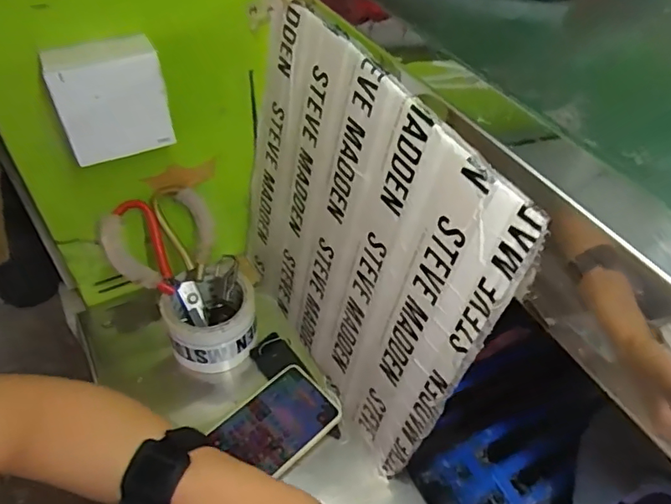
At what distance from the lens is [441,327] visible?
0.382 m

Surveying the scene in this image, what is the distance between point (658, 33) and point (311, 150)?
0.438 metres

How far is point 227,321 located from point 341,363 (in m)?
0.125

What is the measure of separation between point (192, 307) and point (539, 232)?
1.295 feet

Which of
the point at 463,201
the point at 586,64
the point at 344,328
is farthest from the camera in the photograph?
the point at 586,64

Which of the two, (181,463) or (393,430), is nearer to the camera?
(181,463)

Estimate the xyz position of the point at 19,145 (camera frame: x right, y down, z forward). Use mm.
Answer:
(-287, -97, 477)

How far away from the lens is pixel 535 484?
1.793 feet

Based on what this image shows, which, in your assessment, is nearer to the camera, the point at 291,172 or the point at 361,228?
the point at 361,228

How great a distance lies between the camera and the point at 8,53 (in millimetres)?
408

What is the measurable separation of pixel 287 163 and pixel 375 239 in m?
0.160

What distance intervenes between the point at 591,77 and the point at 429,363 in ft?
1.560

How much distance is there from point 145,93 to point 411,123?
0.225 meters

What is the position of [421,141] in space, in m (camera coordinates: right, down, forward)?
(0.058, -0.074, 0.355)

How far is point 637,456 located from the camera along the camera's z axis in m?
0.505

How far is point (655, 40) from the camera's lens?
23.99 inches

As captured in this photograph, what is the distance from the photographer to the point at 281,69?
0.499m

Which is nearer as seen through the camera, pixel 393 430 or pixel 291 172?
pixel 393 430

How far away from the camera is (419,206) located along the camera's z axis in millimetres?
373

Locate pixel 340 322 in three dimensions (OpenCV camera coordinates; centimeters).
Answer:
(0.5, 7.0, 51.9)

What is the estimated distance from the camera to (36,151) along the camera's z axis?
48.4 cm

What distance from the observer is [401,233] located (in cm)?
39.6

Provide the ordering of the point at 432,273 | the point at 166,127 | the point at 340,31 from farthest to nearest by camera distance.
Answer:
the point at 166,127
the point at 340,31
the point at 432,273
